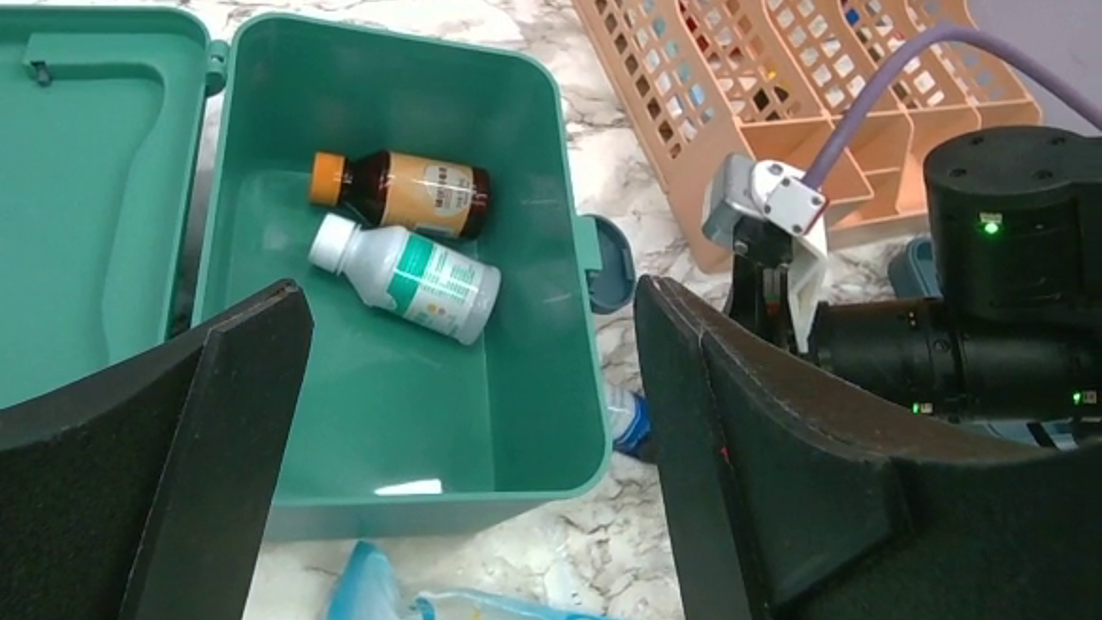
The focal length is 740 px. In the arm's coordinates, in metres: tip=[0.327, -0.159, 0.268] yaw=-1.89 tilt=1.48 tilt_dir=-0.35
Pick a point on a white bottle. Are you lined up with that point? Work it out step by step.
White bottle: at (400, 272)
Spot straight below the gripper: (315, 529)
Offset right in the picture ≈ 0.021 m
Offset up in the picture ≈ 0.117 m
Picture right, in the arm's axes = (cos(yaw), sin(yaw)) = (cos(-1.89), sin(-1.89)) = (-0.314, -0.949)
Picture up, in the arm's axes = (-sin(yaw), cos(yaw)) = (0.949, -0.314)
Move = offset right × picture right + offset up × picture up = 0.021 × (-0.314, -0.949) + 0.117 × (0.949, -0.314) = (0.104, -0.057) m
New position = tip + move = (0.327, -0.159) + (0.104, -0.057) = (0.431, -0.216) m
Length of the move = √(0.104² + (-0.057)²) = 0.119 m
Lined up (within 0.02 m)? 0.119 ≥ 0.02, so no
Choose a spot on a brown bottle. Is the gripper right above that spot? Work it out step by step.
Brown bottle: at (396, 191)
Spot straight below the gripper: (315, 529)
Offset right in the picture ≈ 0.015 m
Offset up in the picture ≈ 0.166 m
Picture right, in the arm's axes = (cos(yaw), sin(yaw)) = (cos(-1.89), sin(-1.89)) = (-0.314, -0.949)
Picture up, in the arm's axes = (-sin(yaw), cos(yaw)) = (0.949, -0.314)
Move = offset right × picture right + offset up × picture up = 0.015 × (-0.314, -0.949) + 0.166 × (0.949, -0.314) = (0.153, -0.066) m
New position = tip + move = (0.327, -0.159) + (0.153, -0.066) = (0.480, -0.225) m
Length of the move = √(0.153² + (-0.066)²) = 0.167 m
Lined up (within 0.02 m)? 0.167 ≥ 0.02, so no
